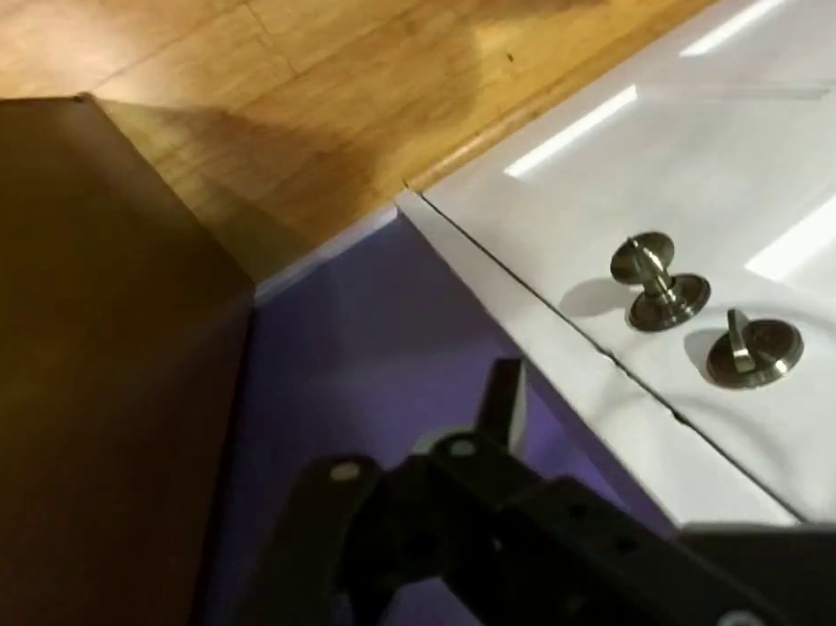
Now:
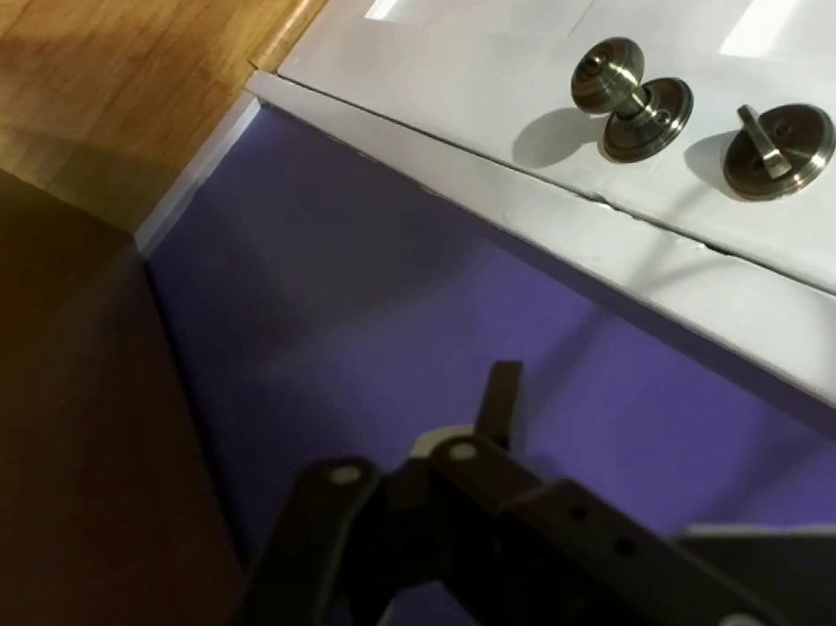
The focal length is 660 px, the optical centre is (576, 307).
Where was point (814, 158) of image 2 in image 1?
[778, 365]
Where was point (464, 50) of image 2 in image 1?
[563, 215]
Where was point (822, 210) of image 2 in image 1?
[769, 408]
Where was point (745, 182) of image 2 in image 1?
[719, 369]
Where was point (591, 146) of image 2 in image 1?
[621, 311]
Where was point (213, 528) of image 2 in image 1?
[196, 533]
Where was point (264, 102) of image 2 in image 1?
[400, 213]
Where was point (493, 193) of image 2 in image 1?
[531, 326]
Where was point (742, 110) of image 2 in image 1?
[730, 312]
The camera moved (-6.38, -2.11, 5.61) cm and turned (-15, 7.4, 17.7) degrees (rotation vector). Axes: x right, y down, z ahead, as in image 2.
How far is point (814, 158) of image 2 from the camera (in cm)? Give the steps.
Same point in image 1: (778, 365)
Lens distortion: small
With the camera's turn undone = (778, 365) rotated by (15, -7.4, -17.7) degrees = (673, 143)
Disparity in x = 673 − 814 = -141 px
Pixels from centre = 673 − 576 = 97 px
Depth = (focal length × move right − pixels from centre × move ahead) ÷ disparity = (660 × (-6.38) − 97 × 5.61) ÷ (-141) = (-4210.8 − 544.17) ÷ (-141) = -4754.97 ÷ (-141) = 33.7 cm
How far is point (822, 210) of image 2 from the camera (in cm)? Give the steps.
Same point in image 1: (769, 408)
Lens distortion: small
With the camera's turn undone = (769, 408) rotated by (15, -7.4, -17.7) degrees = (675, 187)
Disparity in x = 675 − 822 = -147 px
Pixels from centre = 675 − 576 = 99 px
Depth = (focal length × move right − pixels from centre × move ahead) ÷ disparity = (660 × (-6.38) − 99 × 5.61) ÷ (-147) = (-4210.8 − 555.39) ÷ (-147) = -4766.19 ÷ (-147) = 32.4 cm
